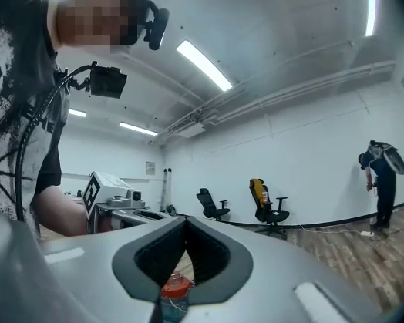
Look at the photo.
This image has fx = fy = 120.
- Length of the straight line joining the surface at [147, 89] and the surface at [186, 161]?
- About 2806 millimeters apart.
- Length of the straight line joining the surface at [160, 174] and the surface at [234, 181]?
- About 3453 millimeters apart.
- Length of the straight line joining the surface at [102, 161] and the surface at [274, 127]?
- About 5295 millimeters apart.
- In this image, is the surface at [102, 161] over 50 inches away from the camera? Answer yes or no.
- yes
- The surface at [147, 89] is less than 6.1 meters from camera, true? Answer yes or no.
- yes
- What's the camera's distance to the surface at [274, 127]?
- 2588 millimeters or so.
